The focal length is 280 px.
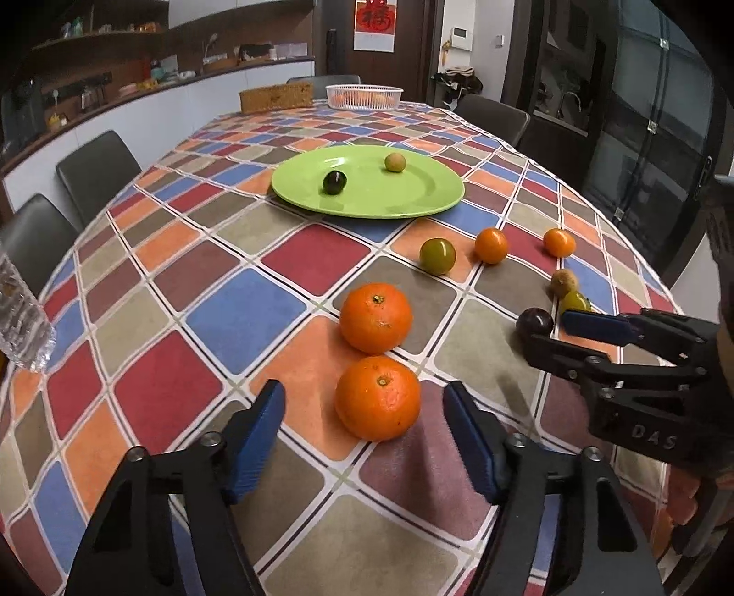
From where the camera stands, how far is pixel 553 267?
0.755 feet

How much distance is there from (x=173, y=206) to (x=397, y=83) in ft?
7.95

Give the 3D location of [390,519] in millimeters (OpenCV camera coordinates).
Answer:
(12, 95, 103)

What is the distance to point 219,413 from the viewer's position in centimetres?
13.2

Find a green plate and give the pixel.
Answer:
(413, 202)

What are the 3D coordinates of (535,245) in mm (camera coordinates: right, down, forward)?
(181, -70, 253)

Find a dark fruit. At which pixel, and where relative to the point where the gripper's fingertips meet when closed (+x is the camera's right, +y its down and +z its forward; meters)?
[334, 182], offset (-0.030, -0.168, 0.139)

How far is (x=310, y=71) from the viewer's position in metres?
1.35

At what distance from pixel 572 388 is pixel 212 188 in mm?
439

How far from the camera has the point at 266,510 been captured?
0.335ft

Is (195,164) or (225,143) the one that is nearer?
(195,164)

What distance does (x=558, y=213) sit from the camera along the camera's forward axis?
32.2 centimetres

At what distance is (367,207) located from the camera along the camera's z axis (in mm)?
248

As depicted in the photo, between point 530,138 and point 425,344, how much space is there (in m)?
2.26

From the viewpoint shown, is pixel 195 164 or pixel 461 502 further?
pixel 195 164

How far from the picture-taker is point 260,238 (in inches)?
9.22

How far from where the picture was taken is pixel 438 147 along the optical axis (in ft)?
1.48

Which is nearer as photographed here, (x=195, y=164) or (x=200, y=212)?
(x=200, y=212)

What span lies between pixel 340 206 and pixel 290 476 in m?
0.22

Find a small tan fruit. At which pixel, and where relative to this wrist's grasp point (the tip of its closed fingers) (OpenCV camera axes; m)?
[395, 162], offset (0.040, -0.223, 0.188)
